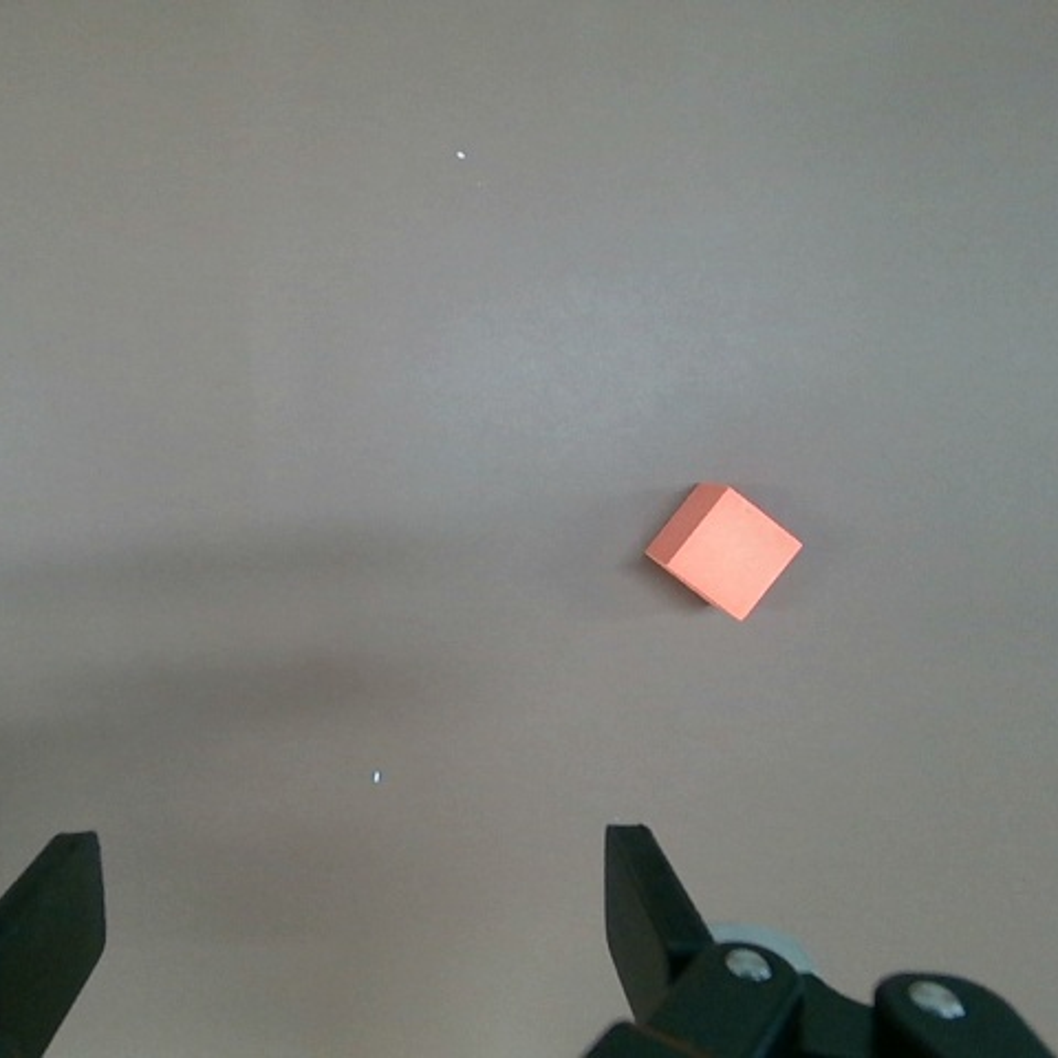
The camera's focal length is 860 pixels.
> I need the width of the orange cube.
It's about 7.3 cm across.
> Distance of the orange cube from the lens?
It's about 52.8 cm away.
